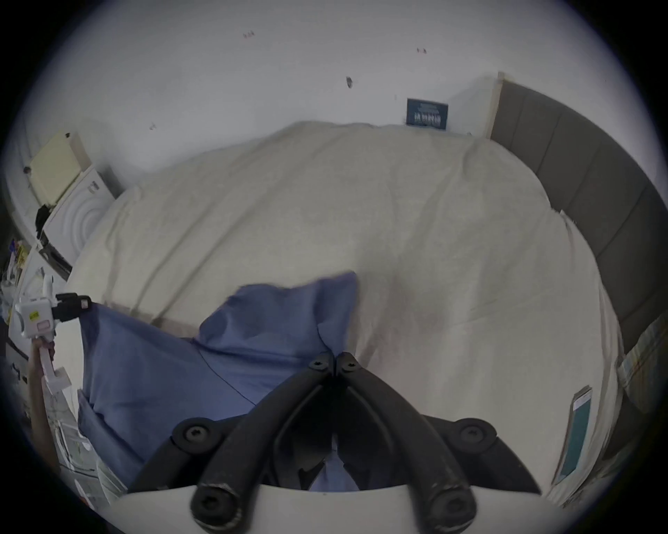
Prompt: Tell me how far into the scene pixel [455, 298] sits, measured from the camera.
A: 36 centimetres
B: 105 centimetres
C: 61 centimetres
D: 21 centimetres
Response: D: 21 centimetres

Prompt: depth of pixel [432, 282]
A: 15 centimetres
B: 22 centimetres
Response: B: 22 centimetres

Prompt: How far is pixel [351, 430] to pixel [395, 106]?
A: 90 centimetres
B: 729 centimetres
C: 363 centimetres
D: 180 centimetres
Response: A: 90 centimetres

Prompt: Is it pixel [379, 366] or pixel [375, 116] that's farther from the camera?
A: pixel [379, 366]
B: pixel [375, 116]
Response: B: pixel [375, 116]

